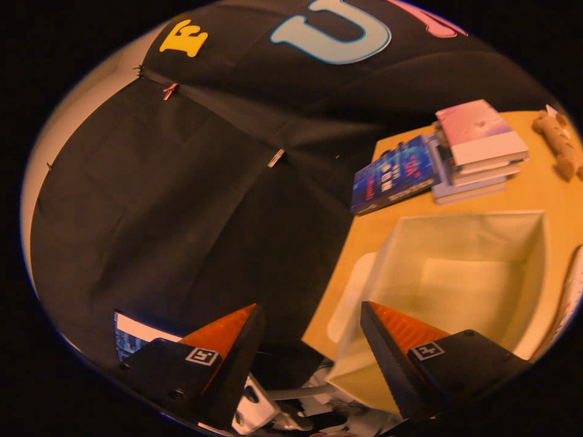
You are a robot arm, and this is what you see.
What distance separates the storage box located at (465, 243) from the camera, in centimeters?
19 cm.
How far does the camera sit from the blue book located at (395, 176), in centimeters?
45 cm.
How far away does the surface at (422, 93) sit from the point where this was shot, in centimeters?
40 cm.
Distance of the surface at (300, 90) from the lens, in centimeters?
61 cm.
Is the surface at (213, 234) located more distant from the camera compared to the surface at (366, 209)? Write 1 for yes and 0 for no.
1
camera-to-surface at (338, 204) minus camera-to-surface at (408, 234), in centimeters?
82 cm.
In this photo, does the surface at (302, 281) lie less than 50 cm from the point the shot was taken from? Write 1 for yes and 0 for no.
0
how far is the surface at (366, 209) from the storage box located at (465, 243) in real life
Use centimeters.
35 cm.
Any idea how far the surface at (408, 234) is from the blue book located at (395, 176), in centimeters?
29 cm.
